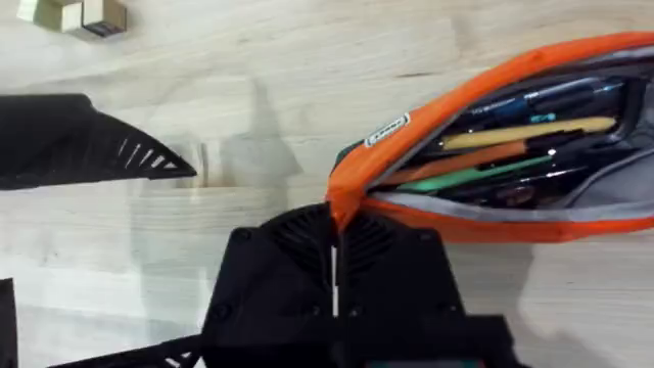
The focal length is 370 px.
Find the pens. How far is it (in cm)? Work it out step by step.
Position in the image: (512, 138)
Opposite edges: (440, 144), (612, 121)
Apparent size = sqrt((612 - 440)**2 + (144 - 121)**2) = 174 px
Real size ~ 11.1 cm
Depth = focal length * real size / apparent size = 370 * 11.1 / 174 = 23.6 cm
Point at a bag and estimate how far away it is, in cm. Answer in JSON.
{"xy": [480, 153], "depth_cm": 24.5}
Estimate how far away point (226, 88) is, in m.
0.378
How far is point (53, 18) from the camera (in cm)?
46.0
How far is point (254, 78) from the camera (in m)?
0.368
